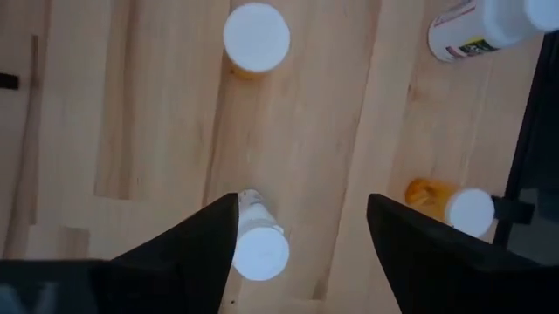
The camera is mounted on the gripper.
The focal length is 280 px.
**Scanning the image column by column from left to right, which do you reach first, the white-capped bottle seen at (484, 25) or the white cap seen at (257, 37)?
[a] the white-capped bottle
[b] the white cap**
b

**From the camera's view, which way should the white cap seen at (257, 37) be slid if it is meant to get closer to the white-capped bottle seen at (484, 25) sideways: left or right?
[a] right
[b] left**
a

